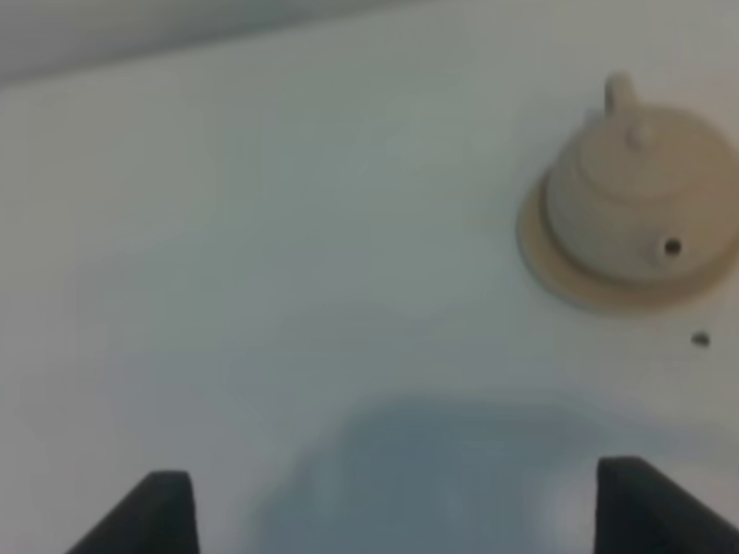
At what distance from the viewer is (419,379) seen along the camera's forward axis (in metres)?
0.425

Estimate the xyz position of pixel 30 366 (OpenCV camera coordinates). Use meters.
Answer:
(-0.178, 0.047, 0.461)

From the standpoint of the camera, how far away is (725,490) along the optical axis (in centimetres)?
36.9

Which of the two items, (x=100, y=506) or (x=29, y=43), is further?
(x=29, y=43)

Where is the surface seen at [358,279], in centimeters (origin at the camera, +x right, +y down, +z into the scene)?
(-0.6, 0.1, 46.3)

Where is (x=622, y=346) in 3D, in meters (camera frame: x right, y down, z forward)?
(0.121, 0.033, 0.415)

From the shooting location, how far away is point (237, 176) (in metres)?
0.513

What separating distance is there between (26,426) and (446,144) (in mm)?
273

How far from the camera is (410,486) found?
1.296ft

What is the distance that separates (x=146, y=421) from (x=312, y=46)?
10.57 inches

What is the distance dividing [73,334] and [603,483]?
398 mm

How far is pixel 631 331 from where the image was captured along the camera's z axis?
16.48 inches

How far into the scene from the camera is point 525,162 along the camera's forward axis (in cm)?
49.0

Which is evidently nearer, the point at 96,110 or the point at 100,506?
the point at 100,506

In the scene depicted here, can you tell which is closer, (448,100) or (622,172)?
(622,172)

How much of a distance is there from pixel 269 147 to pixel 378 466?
214 millimetres

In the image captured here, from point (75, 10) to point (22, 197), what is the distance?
0.159 m

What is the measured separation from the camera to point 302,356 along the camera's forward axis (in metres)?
0.442

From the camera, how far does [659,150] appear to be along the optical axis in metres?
0.386

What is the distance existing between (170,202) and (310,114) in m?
0.100

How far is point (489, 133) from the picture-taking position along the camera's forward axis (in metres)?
0.505
